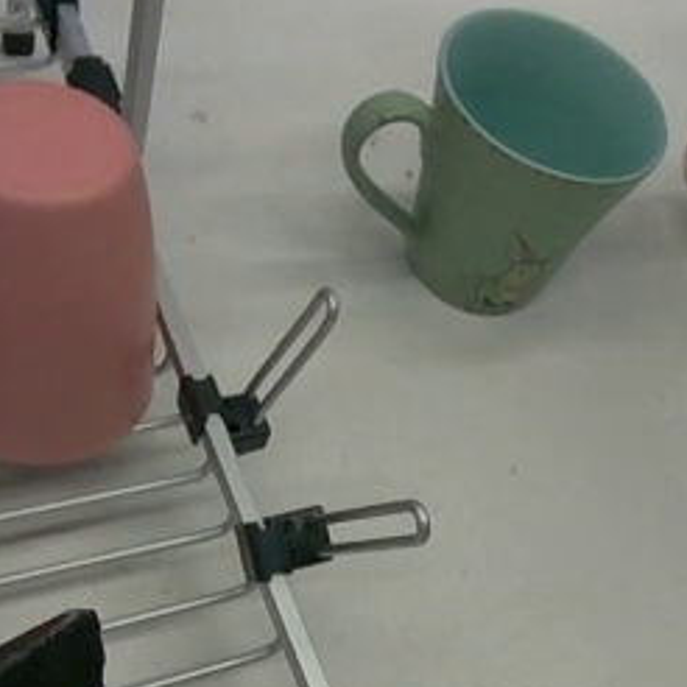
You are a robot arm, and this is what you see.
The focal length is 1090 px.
To place the pale green mug at the pink cup, which direction across the image would it travel, left or right?
A) right
B) left
-> B)
Does the pale green mug stay within the width that fits between gripper fingers opened to 2 in?
A) No
B) Yes
-> A)
To be at the pink cup, must the pale green mug go farther from the camera or closer to it?
A) farther
B) closer
-> B)
